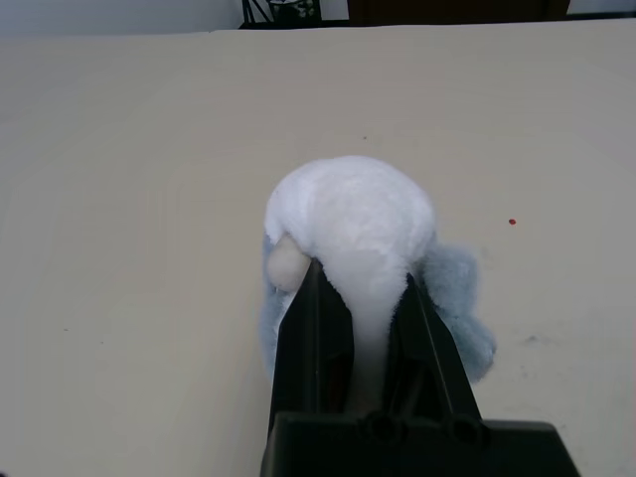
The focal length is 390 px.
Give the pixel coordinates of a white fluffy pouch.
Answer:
(353, 210)

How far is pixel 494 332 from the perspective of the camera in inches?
8.87

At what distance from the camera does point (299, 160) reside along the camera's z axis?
348 mm
